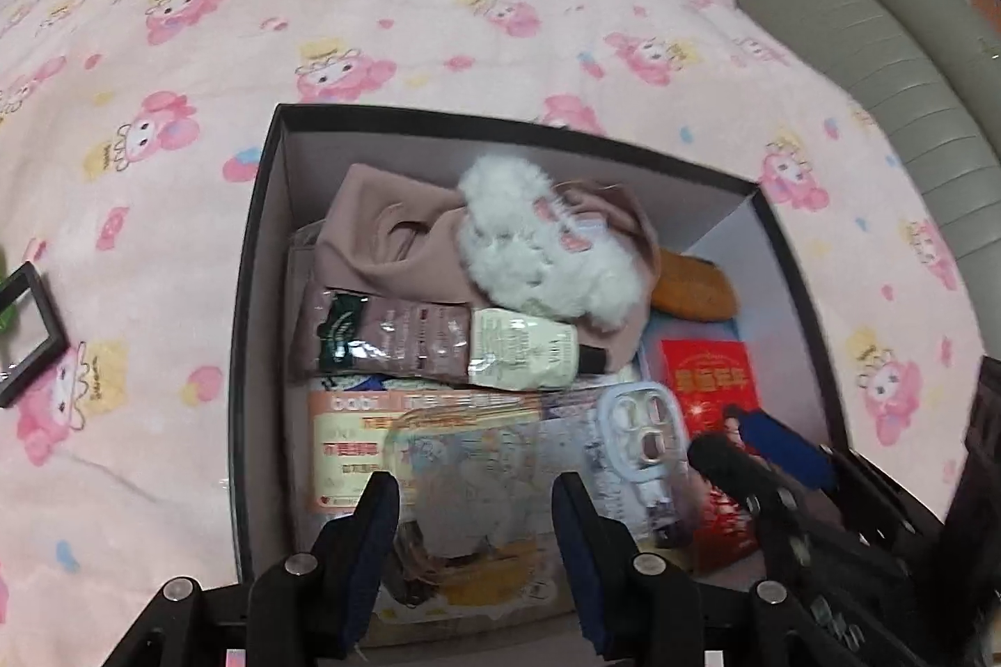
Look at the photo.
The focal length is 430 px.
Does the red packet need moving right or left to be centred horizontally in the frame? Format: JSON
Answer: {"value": "left"}
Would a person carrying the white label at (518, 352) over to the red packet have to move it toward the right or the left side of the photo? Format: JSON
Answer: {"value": "right"}
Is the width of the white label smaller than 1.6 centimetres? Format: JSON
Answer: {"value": false}
